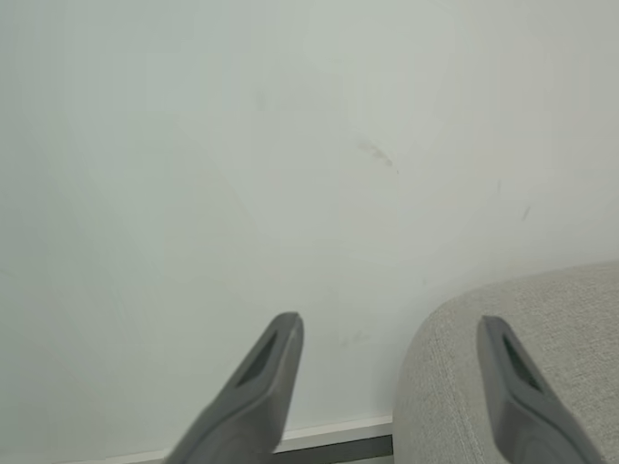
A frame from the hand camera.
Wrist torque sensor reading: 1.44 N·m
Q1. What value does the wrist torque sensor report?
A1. The wrist torque sensor reports 1.44 N·m.

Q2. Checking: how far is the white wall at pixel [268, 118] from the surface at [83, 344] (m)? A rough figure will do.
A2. 0.35

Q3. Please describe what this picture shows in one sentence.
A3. The picture shows a pale wall bearing a few faint marks, with a rounded, grey fabric-covered object at the lower right and two grey gripper fingers in the foreground.

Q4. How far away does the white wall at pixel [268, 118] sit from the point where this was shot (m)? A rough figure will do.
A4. 0.46

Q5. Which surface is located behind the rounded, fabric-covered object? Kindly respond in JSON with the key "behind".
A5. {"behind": "wall"}

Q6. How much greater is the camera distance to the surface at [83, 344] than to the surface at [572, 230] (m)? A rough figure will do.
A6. 0.08

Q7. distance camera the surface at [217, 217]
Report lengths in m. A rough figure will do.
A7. 0.49

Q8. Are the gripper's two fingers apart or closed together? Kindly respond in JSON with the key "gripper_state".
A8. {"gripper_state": "apart"}

